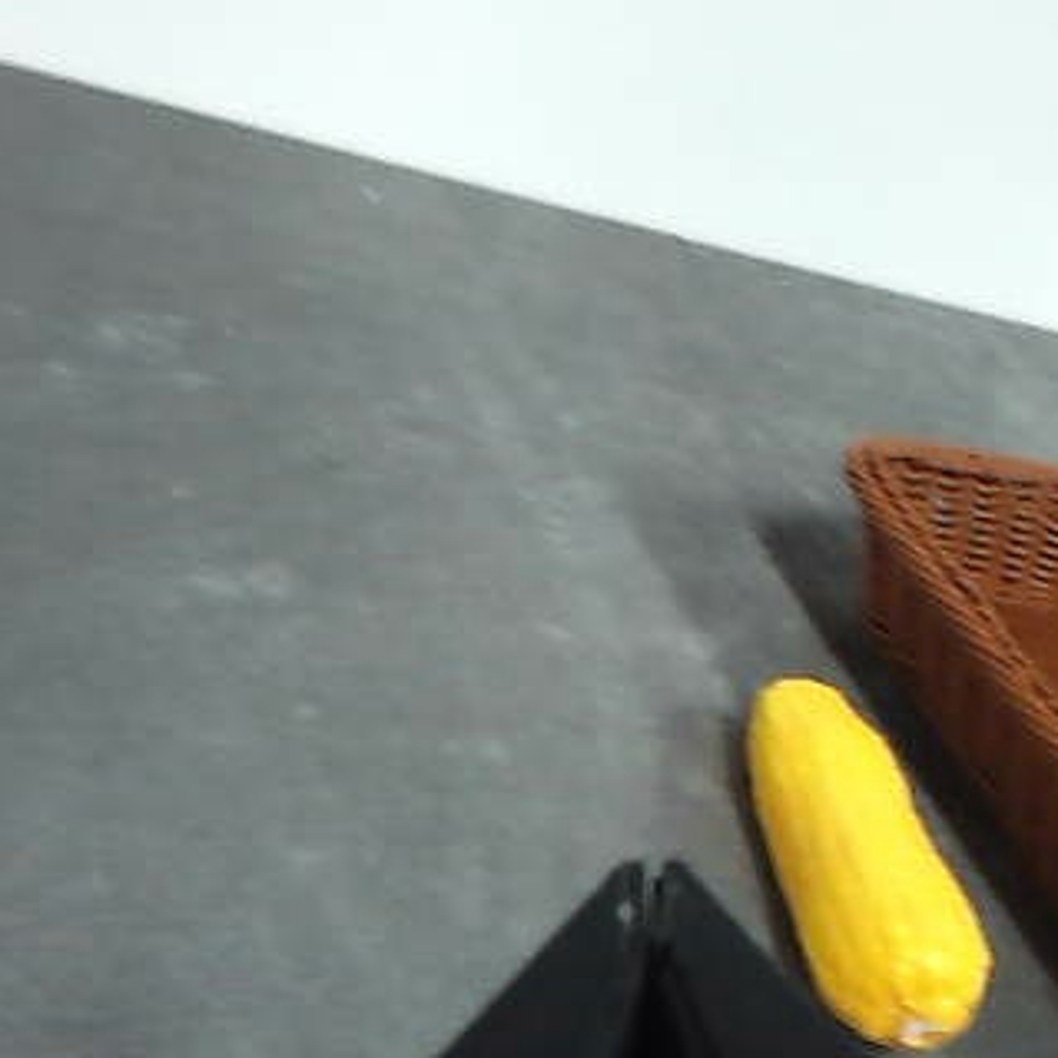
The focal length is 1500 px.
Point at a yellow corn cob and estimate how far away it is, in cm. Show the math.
Location: (893, 940)
Endpoints: (787, 897), (924, 829)
Span in pixels = sqrt((924 - 787)^2 + (897 - 829)^2) = 153 px
True span: about 4.2 cm
Distance = focal length * true span / span in pixels = 1500 * 4.2 / 153 = 41.2 cm
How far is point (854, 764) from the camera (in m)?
0.44
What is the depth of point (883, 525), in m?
0.52
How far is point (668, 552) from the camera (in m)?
0.57
